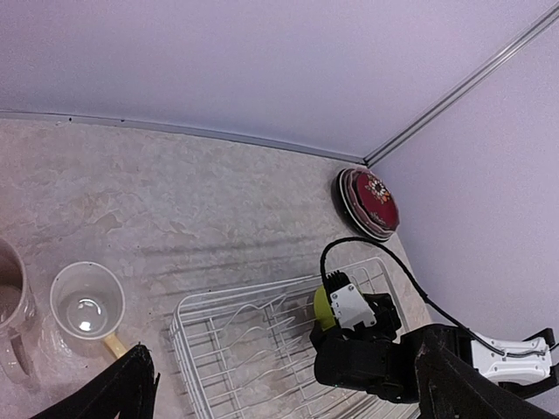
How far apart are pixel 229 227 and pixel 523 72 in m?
0.888

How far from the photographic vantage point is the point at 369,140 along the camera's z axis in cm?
93.4

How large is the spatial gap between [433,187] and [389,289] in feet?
1.195

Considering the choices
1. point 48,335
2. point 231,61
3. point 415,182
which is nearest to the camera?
point 48,335

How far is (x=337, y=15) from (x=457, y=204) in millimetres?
637

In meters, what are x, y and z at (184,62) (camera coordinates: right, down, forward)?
(-0.163, -0.252, 0.468)

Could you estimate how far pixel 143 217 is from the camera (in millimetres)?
444

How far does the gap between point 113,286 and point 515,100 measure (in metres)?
0.994

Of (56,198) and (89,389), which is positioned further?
(56,198)

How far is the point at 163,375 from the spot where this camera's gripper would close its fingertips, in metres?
0.340

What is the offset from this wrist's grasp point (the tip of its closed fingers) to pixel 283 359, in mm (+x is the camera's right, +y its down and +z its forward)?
(4, 192, 369)

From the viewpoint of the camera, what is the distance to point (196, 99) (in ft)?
1.839

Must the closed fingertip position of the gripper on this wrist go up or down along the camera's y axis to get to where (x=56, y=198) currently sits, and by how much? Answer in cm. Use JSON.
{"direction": "up", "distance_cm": 6.7}

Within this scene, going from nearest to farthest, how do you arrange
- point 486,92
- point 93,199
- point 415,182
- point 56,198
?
point 56,198 → point 93,199 → point 486,92 → point 415,182

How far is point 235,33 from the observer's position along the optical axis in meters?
0.449

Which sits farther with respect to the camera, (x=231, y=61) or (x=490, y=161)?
(x=490, y=161)

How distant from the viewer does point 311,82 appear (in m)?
0.618

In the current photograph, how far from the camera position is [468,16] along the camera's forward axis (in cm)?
51.2

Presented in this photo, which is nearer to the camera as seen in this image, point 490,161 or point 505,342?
point 505,342

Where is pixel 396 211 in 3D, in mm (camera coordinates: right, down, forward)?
(323, 4, 814)

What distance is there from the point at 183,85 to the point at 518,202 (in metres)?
0.863

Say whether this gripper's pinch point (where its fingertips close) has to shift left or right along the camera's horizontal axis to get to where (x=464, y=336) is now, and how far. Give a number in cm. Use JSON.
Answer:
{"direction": "right", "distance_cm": 20.3}

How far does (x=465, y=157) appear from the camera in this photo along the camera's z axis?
0.788 metres

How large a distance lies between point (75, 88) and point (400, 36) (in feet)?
2.092

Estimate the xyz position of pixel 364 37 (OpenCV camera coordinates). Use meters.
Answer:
(0.168, -0.344, 0.532)

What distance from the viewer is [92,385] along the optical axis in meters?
0.065

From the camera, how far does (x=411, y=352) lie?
295 millimetres
